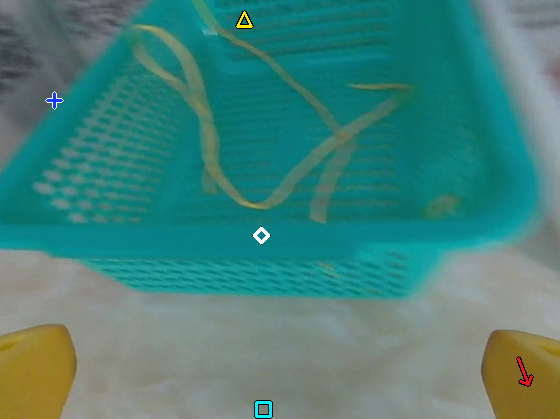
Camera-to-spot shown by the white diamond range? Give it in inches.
That's 6.3 inches.
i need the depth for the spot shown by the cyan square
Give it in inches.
Depth: 8.5 inches.
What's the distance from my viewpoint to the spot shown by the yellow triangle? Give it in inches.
Somewhere near 16.7 inches.
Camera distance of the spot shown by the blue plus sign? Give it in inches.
Roughly 21.3 inches.
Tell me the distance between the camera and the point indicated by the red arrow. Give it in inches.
About 3.2 inches.
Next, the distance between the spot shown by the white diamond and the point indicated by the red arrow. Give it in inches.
Roughly 3.9 inches in a straight line.
